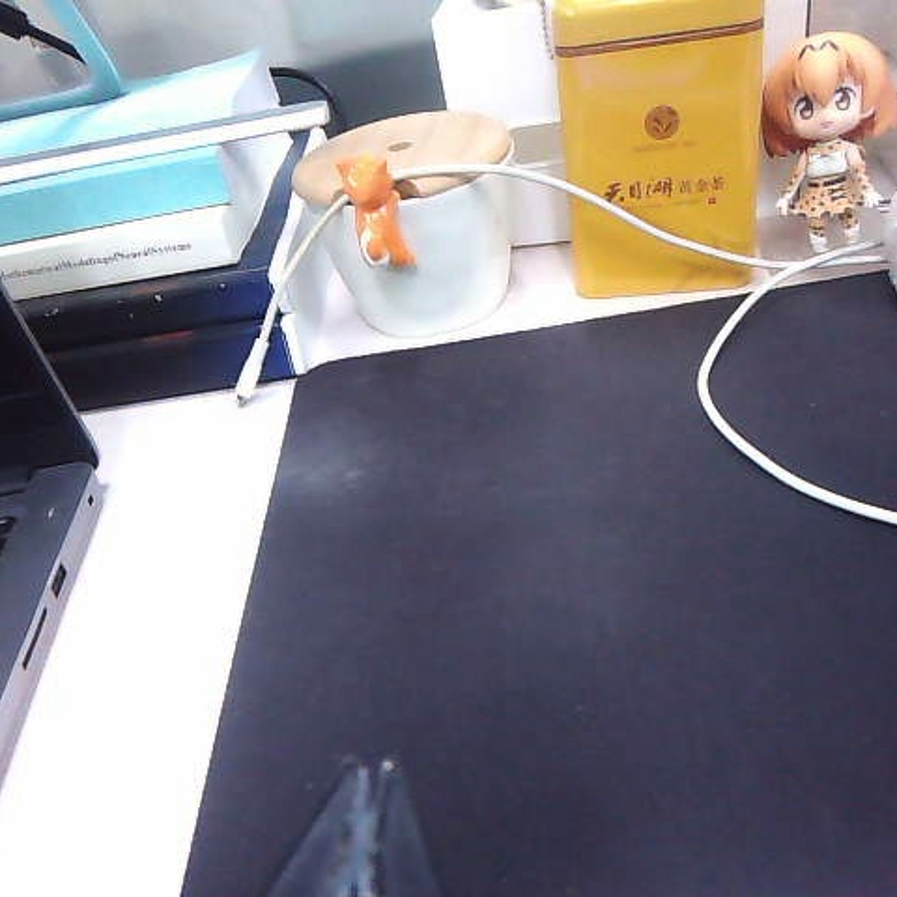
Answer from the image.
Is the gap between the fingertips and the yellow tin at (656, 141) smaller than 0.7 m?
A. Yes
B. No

A. Yes

